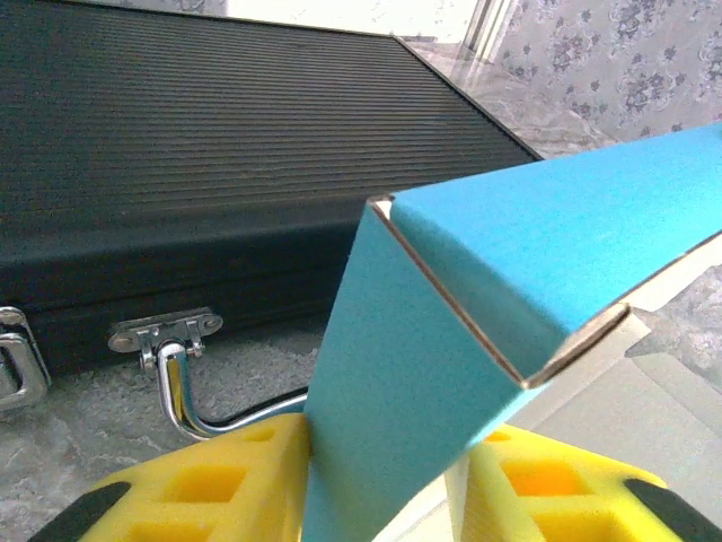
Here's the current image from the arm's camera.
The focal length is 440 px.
If I add a logo on one half, which half makes it overlap the metal handle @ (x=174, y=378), right or left? -> Left.
Hit the paper box @ (x=485, y=279) from its right side, as seen in the image: would it move toward the picture's middle? -> Yes.
